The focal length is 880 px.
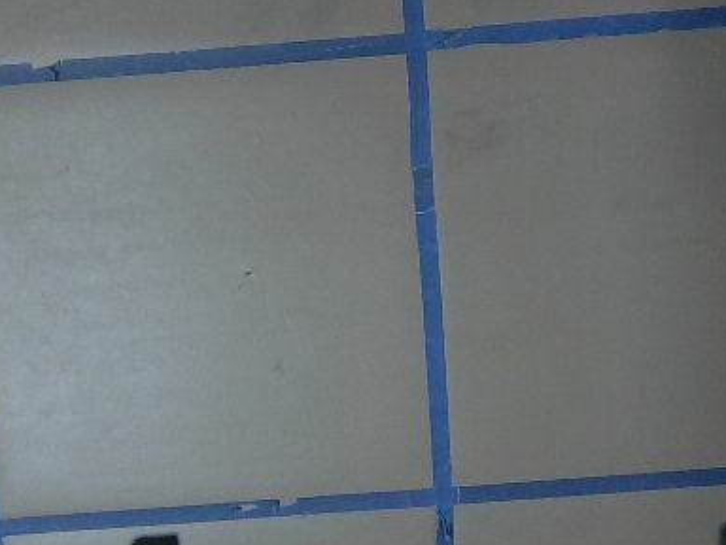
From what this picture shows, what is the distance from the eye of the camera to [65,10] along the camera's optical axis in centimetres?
43.1

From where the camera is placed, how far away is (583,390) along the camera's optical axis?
469 millimetres

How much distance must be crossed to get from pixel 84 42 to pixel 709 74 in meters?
0.31

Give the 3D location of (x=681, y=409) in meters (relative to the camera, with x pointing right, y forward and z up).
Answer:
(0.170, 0.470, -0.073)

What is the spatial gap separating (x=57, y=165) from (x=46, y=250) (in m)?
0.04

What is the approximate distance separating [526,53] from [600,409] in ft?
0.63

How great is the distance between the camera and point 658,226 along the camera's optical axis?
1.473 feet

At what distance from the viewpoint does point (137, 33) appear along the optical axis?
43.3cm

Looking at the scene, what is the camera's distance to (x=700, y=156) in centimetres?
44.1

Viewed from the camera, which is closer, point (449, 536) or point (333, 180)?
point (333, 180)

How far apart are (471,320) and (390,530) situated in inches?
4.95

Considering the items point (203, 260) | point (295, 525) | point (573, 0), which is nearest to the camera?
point (573, 0)

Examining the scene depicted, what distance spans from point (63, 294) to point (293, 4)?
191mm

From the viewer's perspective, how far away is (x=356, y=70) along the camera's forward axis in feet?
1.43

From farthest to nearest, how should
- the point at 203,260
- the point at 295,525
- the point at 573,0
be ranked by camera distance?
1. the point at 295,525
2. the point at 203,260
3. the point at 573,0

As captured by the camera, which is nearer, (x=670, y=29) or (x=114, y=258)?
(x=670, y=29)

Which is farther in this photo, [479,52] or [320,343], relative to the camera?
[320,343]

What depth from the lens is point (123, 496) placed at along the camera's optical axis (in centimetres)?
48.6

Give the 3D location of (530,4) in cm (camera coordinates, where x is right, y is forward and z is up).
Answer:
(8.2, 42.7, 13.2)

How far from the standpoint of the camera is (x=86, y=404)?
1.557 feet

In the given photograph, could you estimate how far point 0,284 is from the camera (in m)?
0.46

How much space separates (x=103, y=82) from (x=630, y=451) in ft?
1.10

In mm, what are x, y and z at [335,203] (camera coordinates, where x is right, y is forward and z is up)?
(-14, 450, 35)
